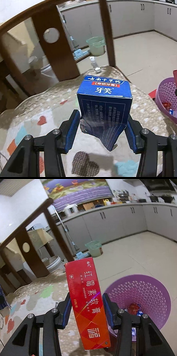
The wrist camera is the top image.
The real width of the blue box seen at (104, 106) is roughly 4.6 centimeters.
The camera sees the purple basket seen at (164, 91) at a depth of 41.1 centimeters.
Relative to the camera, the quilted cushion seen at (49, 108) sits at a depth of 34.2 centimeters.
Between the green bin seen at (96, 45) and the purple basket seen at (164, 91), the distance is 105.6 centimeters.
